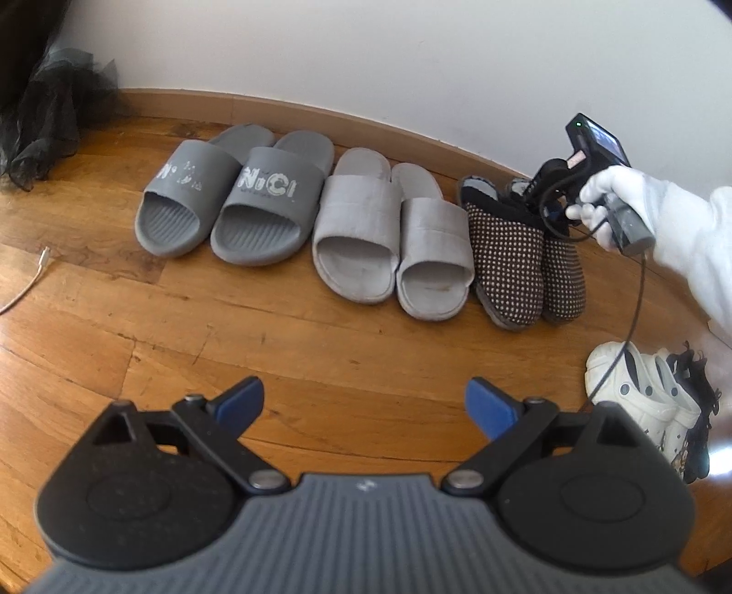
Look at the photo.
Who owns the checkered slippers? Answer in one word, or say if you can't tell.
Unknown
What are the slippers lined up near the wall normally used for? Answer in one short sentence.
They are worn on the feet, usually for walking around indoors.
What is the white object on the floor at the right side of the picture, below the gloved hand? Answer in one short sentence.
It is a pair of white clogs with holes in them.
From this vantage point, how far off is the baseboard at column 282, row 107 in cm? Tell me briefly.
Roughly 43.1 centimetres from the viewpoint.
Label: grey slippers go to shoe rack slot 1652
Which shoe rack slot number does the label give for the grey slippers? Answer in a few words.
Slot 1652
